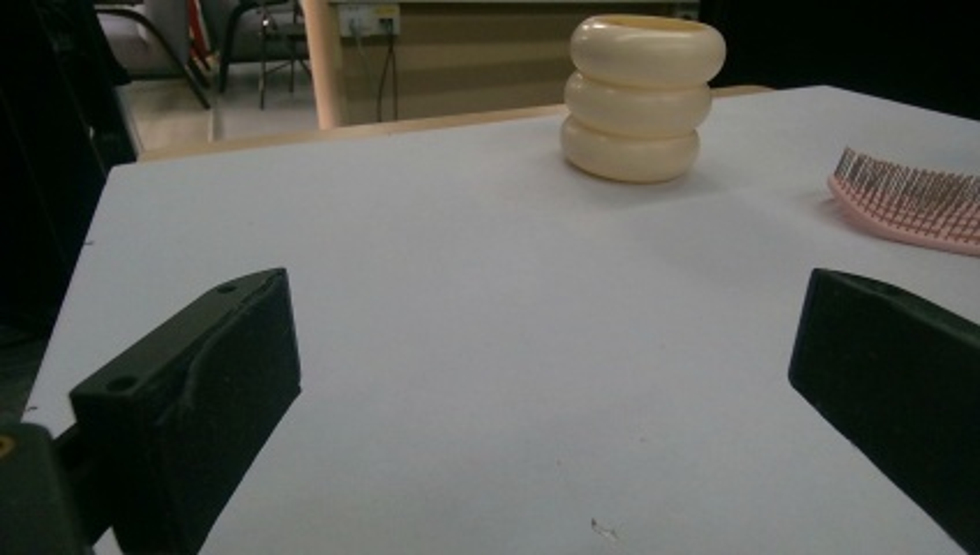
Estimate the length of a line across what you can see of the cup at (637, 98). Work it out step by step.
True size ≈ 10.0 cm
Opposite edges: (564, 90), (709, 107)
Apparent size = √((709 − 564)² + (107 − 90)²) = 146 px
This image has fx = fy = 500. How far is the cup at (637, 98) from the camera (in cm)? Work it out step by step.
Distance = focal length × true size / apparent size = 500 × 10.0 / 146 = 34.2 cm
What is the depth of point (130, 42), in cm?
262.4
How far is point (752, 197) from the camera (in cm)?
35.2
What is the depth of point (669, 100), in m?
0.33
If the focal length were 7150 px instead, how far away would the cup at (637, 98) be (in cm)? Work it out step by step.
Distance = focal length × true size / apparent size = 7150 × 10.0 / 146 = 489.7 cm
